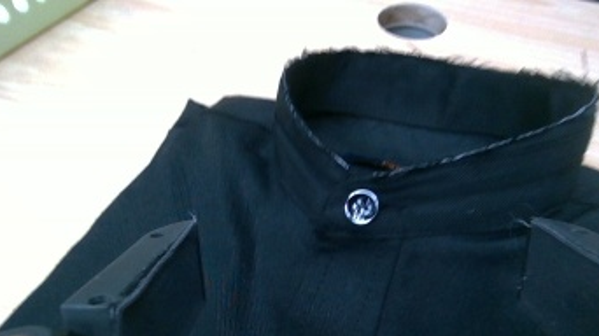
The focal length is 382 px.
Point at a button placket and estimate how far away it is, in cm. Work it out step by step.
Location: (359, 208)
Edges: (361, 189), (361, 224)
Size in the image = 224 - 189 = 35 px
Actual size ≈ 1.2 cm
Depth = focal length * actual size / size in the image = 382 * 1.2 / 35 = 13.1 cm
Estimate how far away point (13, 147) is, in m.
0.202
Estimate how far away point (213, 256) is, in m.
0.138
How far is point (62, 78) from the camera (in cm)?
23.7
